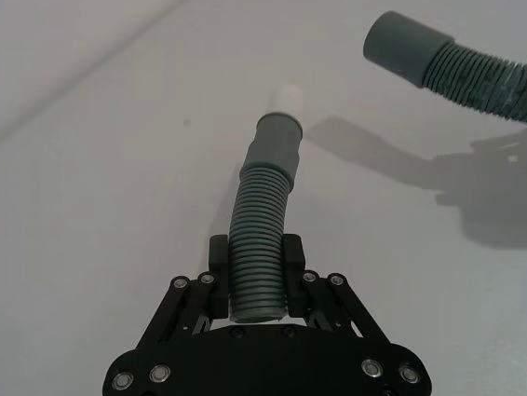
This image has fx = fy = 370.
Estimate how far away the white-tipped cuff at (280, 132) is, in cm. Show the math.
Actual size ≈ 2.2 cm
Endpoints: (256, 125), (300, 139)
Size in the image = sqrt((300 - 256)^2 + (139 - 125)^2) = 46 px
Distance = focal length * actual size / size in the image = 370 * 2.2 / 46 = 17.7 cm
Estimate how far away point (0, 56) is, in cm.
30.6
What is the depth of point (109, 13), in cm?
37.4
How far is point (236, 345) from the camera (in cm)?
9.2
